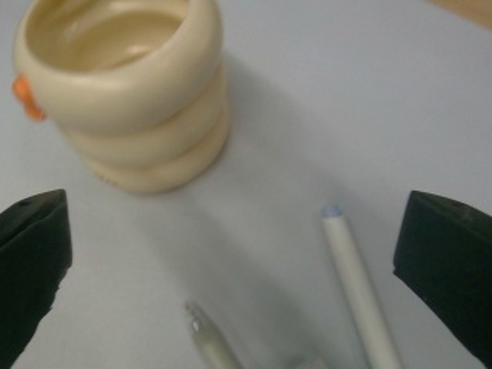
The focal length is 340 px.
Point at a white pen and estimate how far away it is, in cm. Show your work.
Position in the image: (355, 280)
Endpoints: (347, 293), (371, 284)
Span in the image = √((371 − 347)² + (293 − 284)²) = 26 px
Real span ≈ 1.3 cm
Depth = focal length × real span ÷ span in the image = 340 × 1.3 ÷ 26 = 17.0 cm
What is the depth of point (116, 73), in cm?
13.4
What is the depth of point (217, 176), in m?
0.217
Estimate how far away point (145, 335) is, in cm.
18.1
